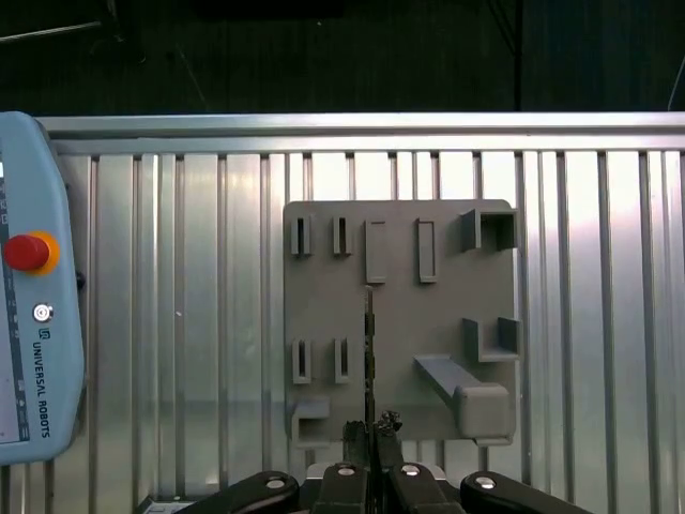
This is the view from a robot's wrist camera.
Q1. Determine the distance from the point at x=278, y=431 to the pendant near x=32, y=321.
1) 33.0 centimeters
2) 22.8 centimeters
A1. 2)

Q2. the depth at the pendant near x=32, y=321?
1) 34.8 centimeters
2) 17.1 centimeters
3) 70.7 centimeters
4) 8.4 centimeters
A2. 1)

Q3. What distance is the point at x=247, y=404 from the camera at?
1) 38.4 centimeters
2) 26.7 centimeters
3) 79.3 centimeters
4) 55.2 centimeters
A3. 1)

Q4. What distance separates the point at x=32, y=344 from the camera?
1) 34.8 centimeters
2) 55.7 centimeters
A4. 1)

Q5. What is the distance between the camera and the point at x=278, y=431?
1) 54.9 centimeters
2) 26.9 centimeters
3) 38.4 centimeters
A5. 3)

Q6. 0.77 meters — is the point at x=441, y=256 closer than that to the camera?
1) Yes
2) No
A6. 1)

